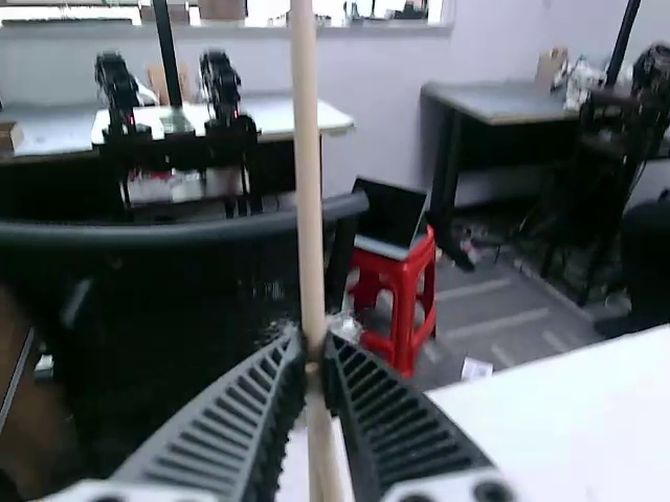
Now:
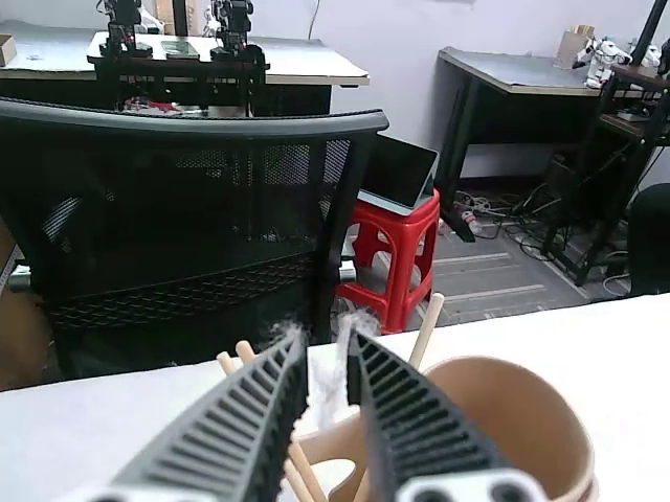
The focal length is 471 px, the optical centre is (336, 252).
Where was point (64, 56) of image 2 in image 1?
[68, 135]
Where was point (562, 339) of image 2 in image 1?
[550, 390]
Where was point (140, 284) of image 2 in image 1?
[154, 363]
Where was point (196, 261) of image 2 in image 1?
[204, 337]
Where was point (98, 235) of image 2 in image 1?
[113, 324]
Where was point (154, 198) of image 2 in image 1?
[161, 286]
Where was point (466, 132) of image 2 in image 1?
[455, 162]
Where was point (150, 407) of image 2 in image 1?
hidden
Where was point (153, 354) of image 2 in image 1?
hidden
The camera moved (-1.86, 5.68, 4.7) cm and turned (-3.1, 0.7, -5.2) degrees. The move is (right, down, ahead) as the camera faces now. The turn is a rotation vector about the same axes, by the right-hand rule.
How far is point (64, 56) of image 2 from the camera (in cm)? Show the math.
Same point in image 1: (68, 135)
Lens distortion: small
Corrected for the turn = (68, 135) rotated by (3.1, -0.7, 5.2) degrees = (69, 82)
Parallax in y = 82 - 56 = 26 px
Pixels from centre = 82 - 252 = -170 px
Depth = (focal length · move down - pixels from centre · move ahead) / parallax = (471 · 5.68 - (-170) · 4.7) / 26 = (2675.28 - (-799)) / 26 = 3474.28 / 26 = 133.6 cm
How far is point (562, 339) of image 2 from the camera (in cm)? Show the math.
Same point in image 1: (550, 390)
Lens distortion: small
Corrected for the turn = (550, 390) rotated by (3.1, -0.7, 5.2) degrees = (528, 380)
Parallax in y = 380 - 339 = 41 px
Pixels from centre = 380 - 252 = 128 px
Depth = (focal length · move down - pixels from centre · move ahead) / parallax = (471 · 5.68 - 128 · 4.7) / 41 = (2675.28 - 601.6) / 41 = 2073.68 / 41 = 50.6 cm
